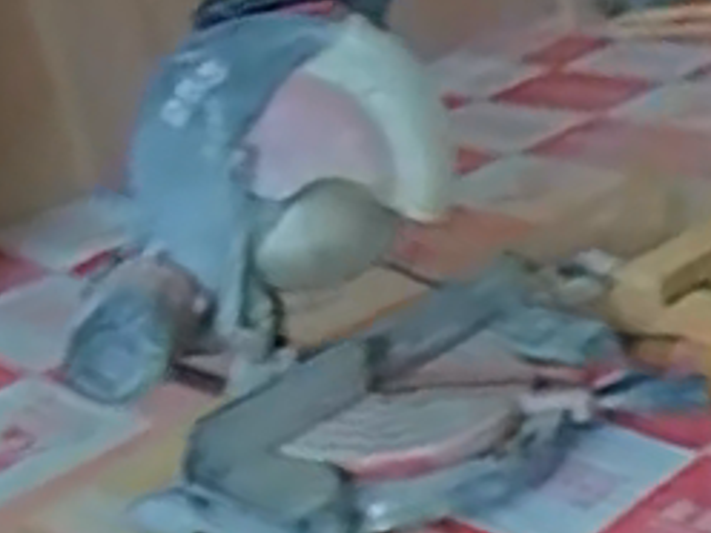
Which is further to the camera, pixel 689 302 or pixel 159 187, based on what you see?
pixel 689 302

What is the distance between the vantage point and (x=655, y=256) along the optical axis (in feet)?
5.432

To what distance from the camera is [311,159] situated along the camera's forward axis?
1386 mm

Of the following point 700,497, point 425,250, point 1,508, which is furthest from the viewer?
point 425,250

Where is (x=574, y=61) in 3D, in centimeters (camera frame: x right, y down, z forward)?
(40.7, -38.0, 294.0)

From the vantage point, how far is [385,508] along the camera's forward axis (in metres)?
1.343

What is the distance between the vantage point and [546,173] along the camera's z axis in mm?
2160

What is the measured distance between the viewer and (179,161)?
4.789ft

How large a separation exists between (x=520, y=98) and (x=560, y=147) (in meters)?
0.546

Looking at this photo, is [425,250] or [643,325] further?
[425,250]

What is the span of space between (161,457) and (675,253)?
1.871 ft

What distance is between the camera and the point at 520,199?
2.107 m

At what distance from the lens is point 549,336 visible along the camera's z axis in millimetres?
1536

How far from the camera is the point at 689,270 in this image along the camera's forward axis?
5.469 ft

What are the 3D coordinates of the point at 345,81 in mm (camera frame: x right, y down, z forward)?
(-9, -160, 1382)

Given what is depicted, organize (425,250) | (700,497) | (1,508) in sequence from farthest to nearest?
(425,250)
(1,508)
(700,497)

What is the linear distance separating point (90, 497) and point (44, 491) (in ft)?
0.213

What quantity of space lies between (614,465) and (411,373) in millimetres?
206

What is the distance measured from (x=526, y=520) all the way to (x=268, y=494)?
21.6 cm

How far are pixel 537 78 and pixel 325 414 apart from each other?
1549mm

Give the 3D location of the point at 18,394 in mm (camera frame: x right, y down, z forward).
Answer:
(-343, 129, 1697)

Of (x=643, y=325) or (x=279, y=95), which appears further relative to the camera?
(x=643, y=325)

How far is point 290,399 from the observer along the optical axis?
4.690ft
